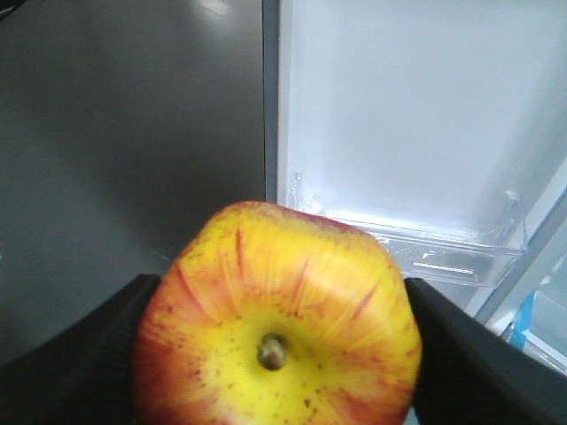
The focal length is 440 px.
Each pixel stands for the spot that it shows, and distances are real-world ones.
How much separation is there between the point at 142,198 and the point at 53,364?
1.436 meters

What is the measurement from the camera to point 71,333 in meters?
0.084

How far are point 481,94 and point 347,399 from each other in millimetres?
461

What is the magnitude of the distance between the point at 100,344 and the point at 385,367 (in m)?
0.058

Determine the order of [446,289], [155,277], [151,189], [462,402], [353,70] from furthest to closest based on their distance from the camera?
[151,189] → [446,289] → [353,70] → [155,277] → [462,402]

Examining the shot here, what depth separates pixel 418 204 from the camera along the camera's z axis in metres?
0.601

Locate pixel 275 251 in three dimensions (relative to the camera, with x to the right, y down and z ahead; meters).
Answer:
(-0.002, 0.012, 0.097)

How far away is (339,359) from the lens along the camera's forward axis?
9.5 centimetres

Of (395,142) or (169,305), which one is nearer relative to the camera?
(169,305)

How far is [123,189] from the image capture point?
1468 millimetres

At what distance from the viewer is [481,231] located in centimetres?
61.0

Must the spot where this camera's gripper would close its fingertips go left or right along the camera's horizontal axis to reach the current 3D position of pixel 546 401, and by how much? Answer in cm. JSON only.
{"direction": "right", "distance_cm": 3.9}

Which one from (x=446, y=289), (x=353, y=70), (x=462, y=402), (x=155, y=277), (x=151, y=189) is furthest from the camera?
(x=151, y=189)

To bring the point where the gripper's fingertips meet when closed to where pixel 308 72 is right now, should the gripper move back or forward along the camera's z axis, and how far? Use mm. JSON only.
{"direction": "forward", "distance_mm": 354}

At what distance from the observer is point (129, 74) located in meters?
1.808

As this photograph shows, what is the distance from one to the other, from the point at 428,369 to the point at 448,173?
1.625 ft

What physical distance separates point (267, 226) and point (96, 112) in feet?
5.715

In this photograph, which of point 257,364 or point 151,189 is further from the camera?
point 151,189

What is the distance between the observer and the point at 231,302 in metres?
0.094

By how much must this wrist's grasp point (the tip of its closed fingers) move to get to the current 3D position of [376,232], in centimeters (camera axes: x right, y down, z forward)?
(11.7, 1.3, 44.2)

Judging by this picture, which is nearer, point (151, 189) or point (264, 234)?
point (264, 234)

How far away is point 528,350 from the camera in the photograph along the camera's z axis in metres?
0.909

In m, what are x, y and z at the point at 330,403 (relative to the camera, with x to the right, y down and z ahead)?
(0.010, 0.043, 0.094)

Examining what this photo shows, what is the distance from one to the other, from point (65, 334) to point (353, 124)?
0.470 metres

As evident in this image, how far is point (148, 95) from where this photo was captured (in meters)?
1.754

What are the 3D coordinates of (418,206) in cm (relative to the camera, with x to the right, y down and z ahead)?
(18.4, 1.1, 60.4)

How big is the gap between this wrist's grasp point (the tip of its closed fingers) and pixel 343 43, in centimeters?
38.9
